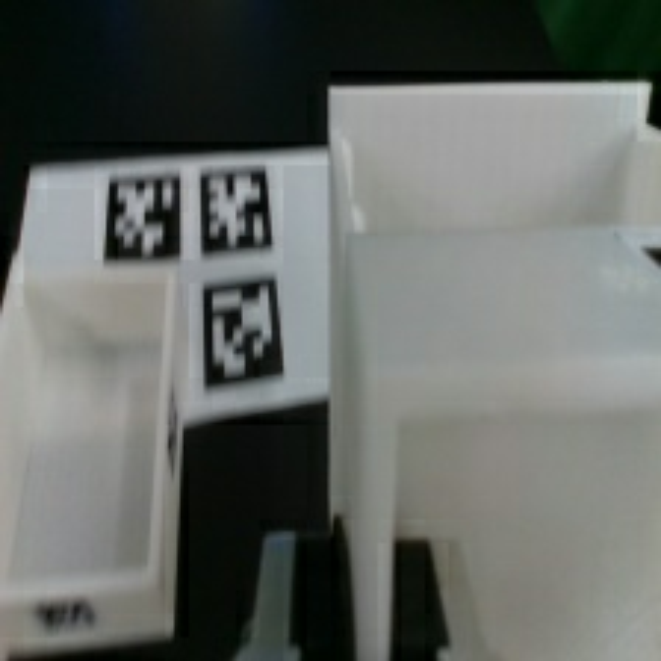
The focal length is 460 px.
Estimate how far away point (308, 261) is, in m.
0.33
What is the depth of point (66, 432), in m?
0.27
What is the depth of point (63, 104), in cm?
37.7
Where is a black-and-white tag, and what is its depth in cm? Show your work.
Position in the image: (243, 323)
Edge pixels: (204, 337), (277, 330)
Apparent size = sqrt((277 - 204)^2 + (337 - 330)^2) = 73 px
True size: about 4.7 cm
Depth = focal length * true size / apparent size = 460 * 4.7 / 73 = 29.6 cm
